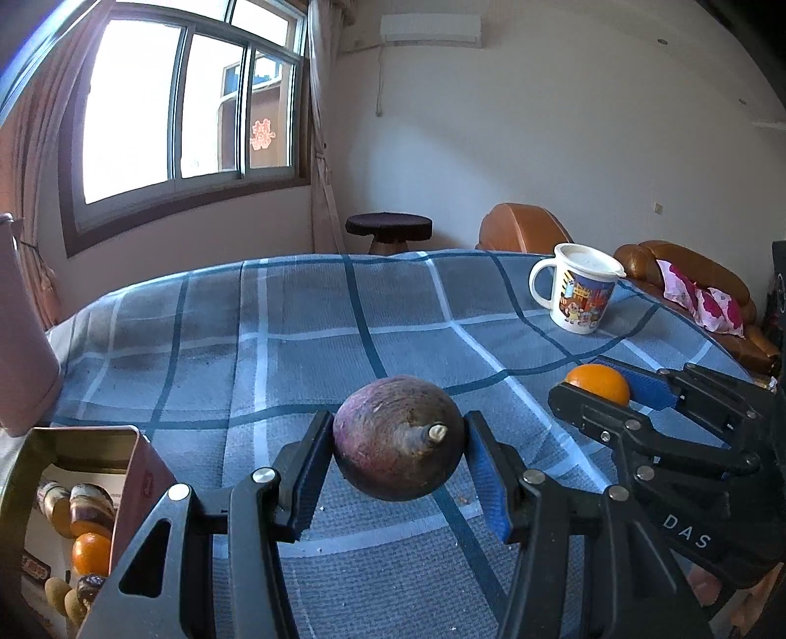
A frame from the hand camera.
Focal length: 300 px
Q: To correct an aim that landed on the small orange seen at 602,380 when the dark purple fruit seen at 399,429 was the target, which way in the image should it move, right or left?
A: Left
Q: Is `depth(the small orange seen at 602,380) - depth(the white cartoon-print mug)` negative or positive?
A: Negative
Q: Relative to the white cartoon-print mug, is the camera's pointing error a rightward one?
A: No
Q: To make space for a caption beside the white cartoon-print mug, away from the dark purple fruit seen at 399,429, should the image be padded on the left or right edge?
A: Right
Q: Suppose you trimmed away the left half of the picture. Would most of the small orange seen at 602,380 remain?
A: Yes
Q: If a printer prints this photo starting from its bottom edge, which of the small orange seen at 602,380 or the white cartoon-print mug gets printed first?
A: The small orange
